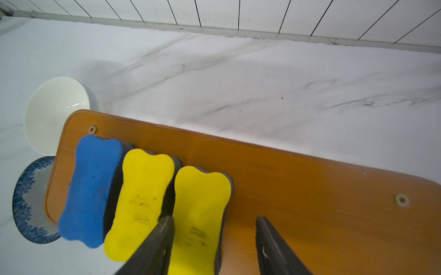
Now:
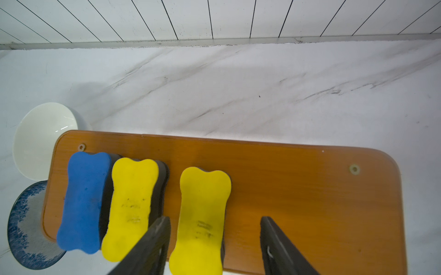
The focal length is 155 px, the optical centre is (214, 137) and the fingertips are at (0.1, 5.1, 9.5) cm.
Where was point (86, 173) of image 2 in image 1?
[95, 159]
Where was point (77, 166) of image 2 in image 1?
[86, 151]
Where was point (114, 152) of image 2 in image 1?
[126, 140]
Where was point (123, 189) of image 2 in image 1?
[134, 184]
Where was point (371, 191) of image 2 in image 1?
[420, 230]
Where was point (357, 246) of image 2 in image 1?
out of view
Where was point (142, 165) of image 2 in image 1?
[157, 160]
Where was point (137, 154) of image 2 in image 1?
[150, 146]
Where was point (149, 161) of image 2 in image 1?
[165, 157]
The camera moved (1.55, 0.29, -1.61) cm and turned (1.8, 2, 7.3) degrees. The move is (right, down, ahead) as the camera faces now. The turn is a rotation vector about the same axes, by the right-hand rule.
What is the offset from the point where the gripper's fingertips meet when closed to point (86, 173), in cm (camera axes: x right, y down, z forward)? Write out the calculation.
Same point in image 1: (95, 159)
Lens distortion: small
With the camera's turn undone = (95, 159) rotated by (-1.8, -2, -7.3) degrees = (90, 181)
Parallax in y = 181 - 173 = 8 px, too small to triangulate
Estimated depth ≈ 12.4 cm
Right of the camera ≈ -10.3 cm
Down from the camera ≈ 2.7 cm
Offset = (right, down, depth) - fingertips = (-10.3, 2.7, 12.4) - (0.1, 5.1, 9.5) = (-10.4, -2.4, 2.9) cm
Is that point where the fingertips would close? no
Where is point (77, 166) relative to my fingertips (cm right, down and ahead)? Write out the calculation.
Same point in image 1: (86, 151)
Lens distortion: small
With the camera's turn undone = (86, 151) rotated by (-1.8, -2, -7.3) degrees = (79, 174)
Parallax in y = 174 - 166 = 8 px, too small to triangulate
Estimated depth ≈ 12.7 cm
Right of the camera = (x - centre x) · depth / focal length = (77 - 214) · 12.7 / 155 = -11.2 cm
Down from the camera = (y - centre y) · depth / focal length = (166 - 137) · 12.7 / 155 = 2.4 cm
Offset = (right, down, depth) - fingertips = (-11.2, 2.4, 12.7) - (0.1, 5.1, 9.5) = (-11.3, -2.7, 3.2) cm
Is that point where the fingertips would close? no
